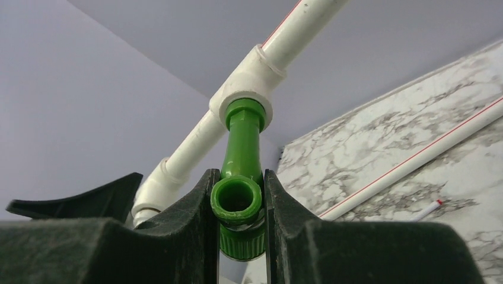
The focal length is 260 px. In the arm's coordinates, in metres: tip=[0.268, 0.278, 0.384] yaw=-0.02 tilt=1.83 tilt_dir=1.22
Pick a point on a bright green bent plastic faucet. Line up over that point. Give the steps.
Bright green bent plastic faucet: at (242, 142)
Spot straight below the gripper: below the image
Offset right in the image ≈ 0.016 m
Offset up in the image ≈ 0.002 m
Image right, in the arm's axes = (cos(yaw), sin(yaw)) = (cos(-0.02), sin(-0.02)) = (1.000, -0.020)
Image up, in the arm's axes = (-sin(yaw), cos(yaw)) = (0.020, 1.000)
Move = offset right * image right + offset up * image up = 0.016 * (1.000, -0.020) + 0.002 * (0.020, 1.000) = (0.016, 0.002) m
Goal = tip + move = (0.268, 0.278) + (0.016, 0.002) = (0.284, 0.280) m
Distance to move = sqrt(0.016^2 + 0.002^2) = 0.016 m
Lined up already (within 0.02 m)? 0.016 < 0.02, so yes
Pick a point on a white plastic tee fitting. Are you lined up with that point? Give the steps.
White plastic tee fitting: at (246, 83)
Spot straight below the gripper: below the image
Offset right in the image ≈ 0.034 m
Offset up in the image ≈ 0.049 m
Image right, in the arm's axes = (cos(yaw), sin(yaw)) = (cos(-0.02), sin(-0.02)) = (1.000, -0.020)
Image up, in the arm's axes = (-sin(yaw), cos(yaw)) = (0.020, 1.000)
Move = offset right * image right + offset up * image up = 0.034 * (1.000, -0.020) + 0.049 * (0.020, 1.000) = (0.035, 0.048) m
Goal = tip + move = (0.268, 0.278) + (0.035, 0.048) = (0.303, 0.326) m
Distance to move = sqrt(0.035^2 + 0.048^2) = 0.059 m
Lined up (within 0.02 m)? 0.059 >= 0.02, so no
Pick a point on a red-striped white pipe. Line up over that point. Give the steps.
Red-striped white pipe: at (299, 23)
Spot straight below the gripper: below the image
Offset right in the image ≈ 0.085 m
Offset up in the image ≈ 0.060 m
Image right, in the arm's axes = (cos(yaw), sin(yaw)) = (cos(-0.02), sin(-0.02)) = (1.000, -0.020)
Image up, in the arm's axes = (-sin(yaw), cos(yaw)) = (0.020, 1.000)
Move = offset right * image right + offset up * image up = 0.085 * (1.000, -0.020) + 0.060 * (0.020, 1.000) = (0.086, 0.058) m
Goal = tip + move = (0.268, 0.278) + (0.086, 0.058) = (0.354, 0.336) m
Distance to move = sqrt(0.086^2 + 0.058^2) = 0.104 m
Lined up already (within 0.02 m)? 0.104 >= 0.02, so no
